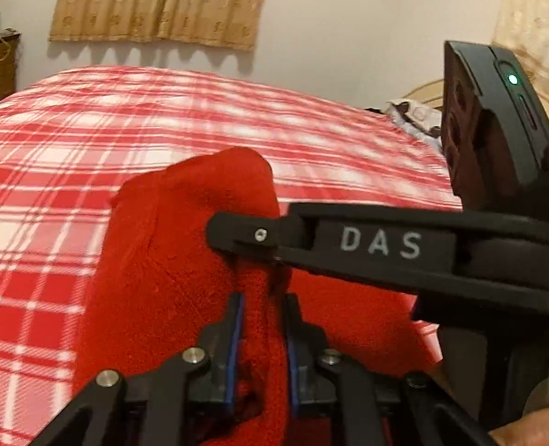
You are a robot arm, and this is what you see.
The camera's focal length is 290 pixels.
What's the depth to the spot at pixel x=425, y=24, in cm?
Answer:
Approximately 136.9 cm.
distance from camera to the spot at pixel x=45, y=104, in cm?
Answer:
Approximately 44.2 cm.
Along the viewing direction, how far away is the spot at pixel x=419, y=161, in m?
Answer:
Approximately 0.785 m.
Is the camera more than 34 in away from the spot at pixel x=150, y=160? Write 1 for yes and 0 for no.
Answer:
0
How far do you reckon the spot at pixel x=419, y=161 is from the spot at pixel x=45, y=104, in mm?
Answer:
Approximately 1025 mm.
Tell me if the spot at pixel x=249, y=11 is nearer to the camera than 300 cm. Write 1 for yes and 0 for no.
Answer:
1
